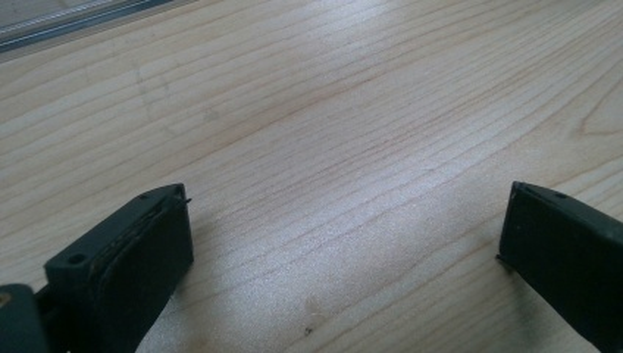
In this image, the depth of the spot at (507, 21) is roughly 14.1 cm.
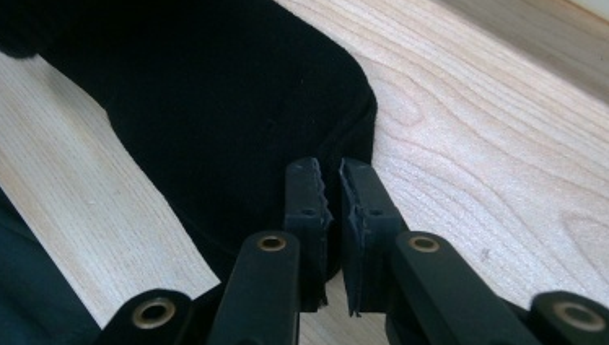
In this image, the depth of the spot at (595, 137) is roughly 11.3 cm.
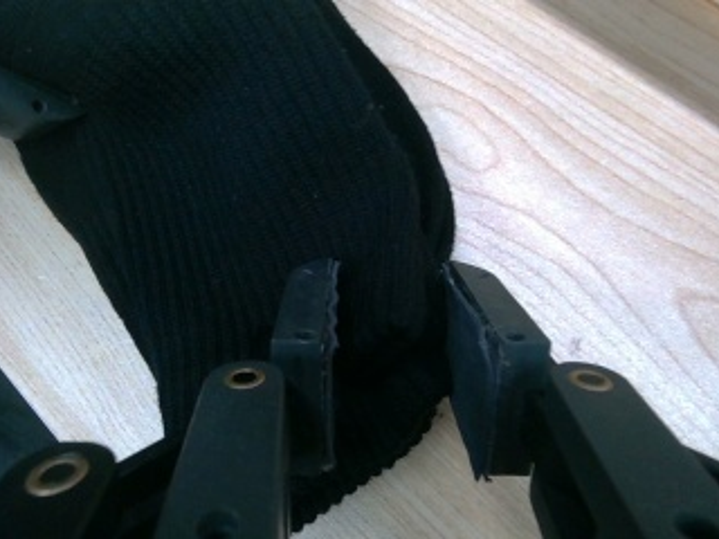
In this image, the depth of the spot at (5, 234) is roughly 14.0 cm.
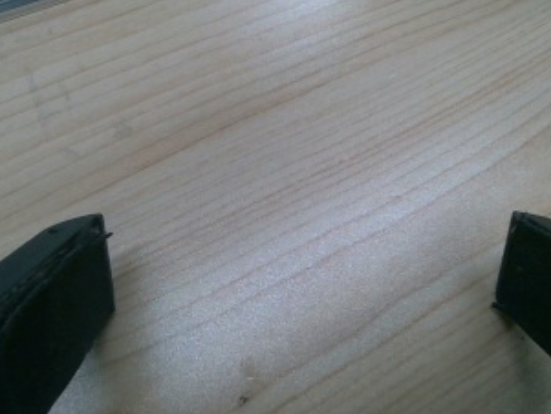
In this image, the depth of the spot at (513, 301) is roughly 8.8 cm.
